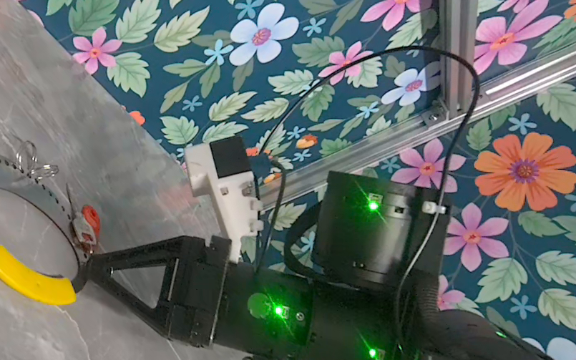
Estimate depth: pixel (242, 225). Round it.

14 in.

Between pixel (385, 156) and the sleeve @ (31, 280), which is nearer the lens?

The sleeve @ (31, 280).

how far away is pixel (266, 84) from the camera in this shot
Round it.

28 in.

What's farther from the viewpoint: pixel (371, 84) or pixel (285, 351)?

Pixel (371, 84).

